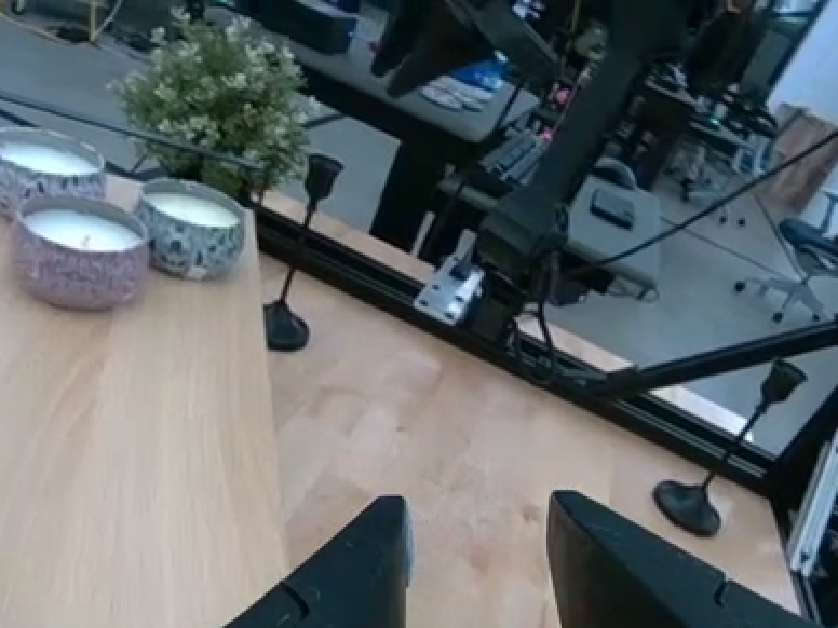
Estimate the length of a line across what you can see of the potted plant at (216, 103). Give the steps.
Actual size ≈ 14.0 cm
Edge pixels: (160, 132), (295, 65)
Apparent size = √((295 − 160)² + (132 − 65)²) = 151 px
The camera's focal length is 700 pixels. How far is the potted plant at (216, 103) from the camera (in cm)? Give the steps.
Depth = focal length × actual size / apparent size = 700 × 14.0 / 151 = 64.9 cm
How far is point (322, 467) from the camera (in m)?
0.536
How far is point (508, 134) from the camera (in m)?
1.130
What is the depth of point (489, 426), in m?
0.664
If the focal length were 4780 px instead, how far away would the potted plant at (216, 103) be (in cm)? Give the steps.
Depth = focal length × actual size / apparent size = 4780 × 14.0 / 151 = 443.2 cm
